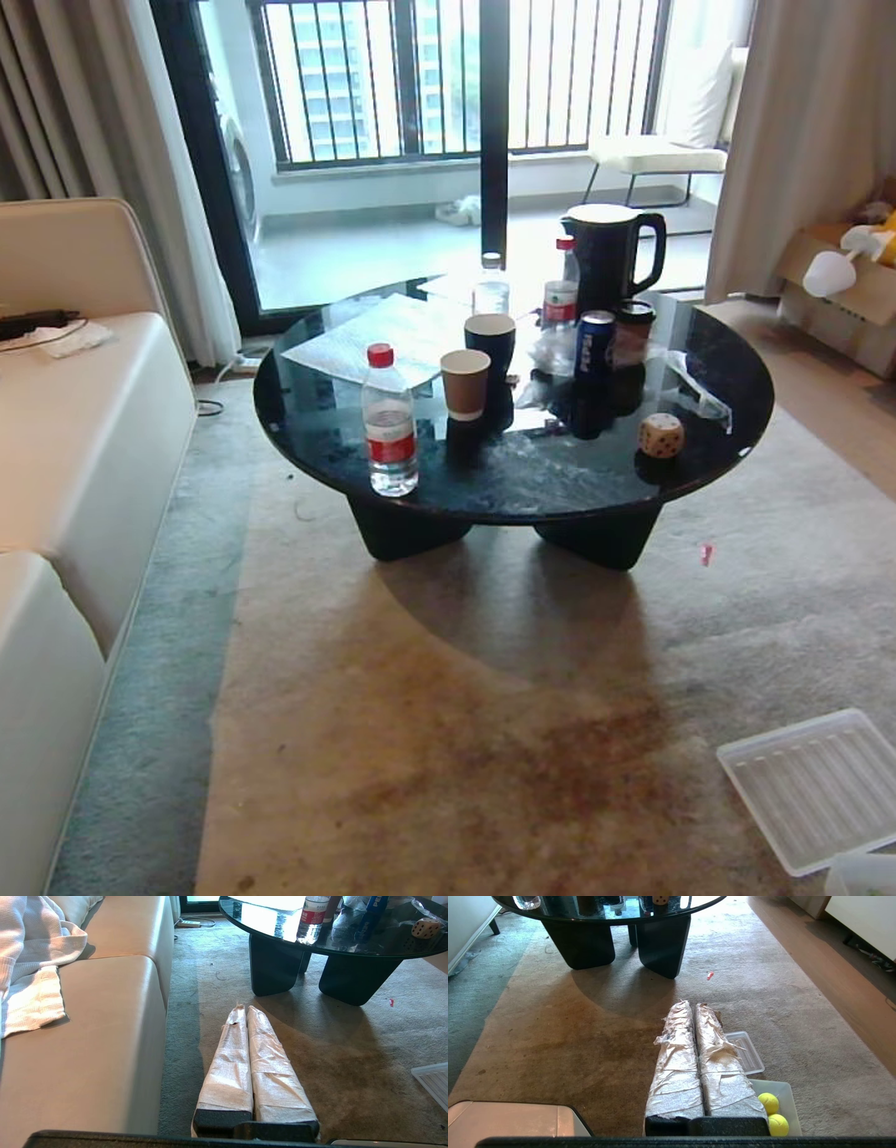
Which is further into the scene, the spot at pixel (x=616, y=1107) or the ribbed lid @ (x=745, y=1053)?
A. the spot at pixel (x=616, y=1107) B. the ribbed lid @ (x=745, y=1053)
B

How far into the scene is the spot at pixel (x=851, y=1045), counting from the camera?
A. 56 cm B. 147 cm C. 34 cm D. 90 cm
D

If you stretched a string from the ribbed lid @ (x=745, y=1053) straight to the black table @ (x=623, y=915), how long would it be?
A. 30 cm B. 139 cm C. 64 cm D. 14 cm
C

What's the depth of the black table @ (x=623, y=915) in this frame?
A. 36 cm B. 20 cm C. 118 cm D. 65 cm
D

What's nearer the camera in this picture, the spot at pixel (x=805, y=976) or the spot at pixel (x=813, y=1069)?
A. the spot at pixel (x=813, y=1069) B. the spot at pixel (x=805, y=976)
A

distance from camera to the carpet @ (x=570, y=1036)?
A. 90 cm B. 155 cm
A

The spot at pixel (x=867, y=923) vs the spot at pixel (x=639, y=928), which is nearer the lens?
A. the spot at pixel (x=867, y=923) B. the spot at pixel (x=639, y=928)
B

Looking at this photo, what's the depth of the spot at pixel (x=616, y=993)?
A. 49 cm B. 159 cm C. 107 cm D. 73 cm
C

